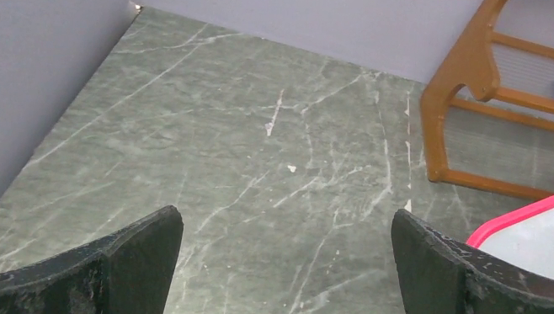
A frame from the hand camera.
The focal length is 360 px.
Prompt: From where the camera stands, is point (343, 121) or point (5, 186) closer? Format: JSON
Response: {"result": "point (5, 186)"}

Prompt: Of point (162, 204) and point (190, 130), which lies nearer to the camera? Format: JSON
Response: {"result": "point (162, 204)"}

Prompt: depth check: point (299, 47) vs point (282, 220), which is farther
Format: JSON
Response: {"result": "point (299, 47)"}

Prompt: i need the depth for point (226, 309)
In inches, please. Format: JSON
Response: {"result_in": 15.7}

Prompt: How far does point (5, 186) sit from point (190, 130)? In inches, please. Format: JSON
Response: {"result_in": 9.1}

